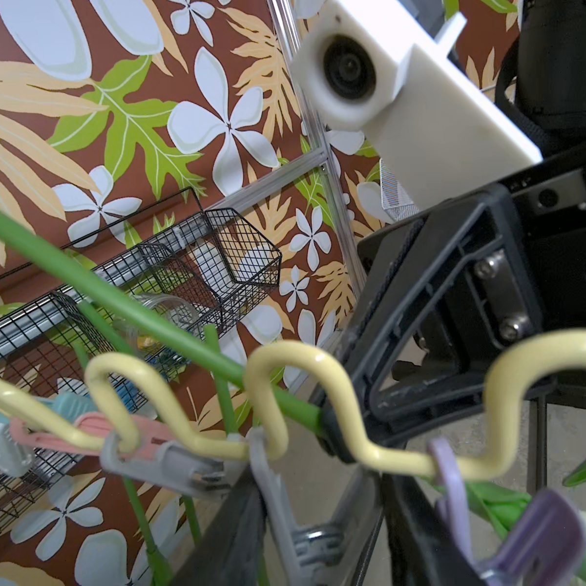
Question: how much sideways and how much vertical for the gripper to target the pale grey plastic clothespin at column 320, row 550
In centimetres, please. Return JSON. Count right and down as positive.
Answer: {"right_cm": -0.2, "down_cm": 0.5}

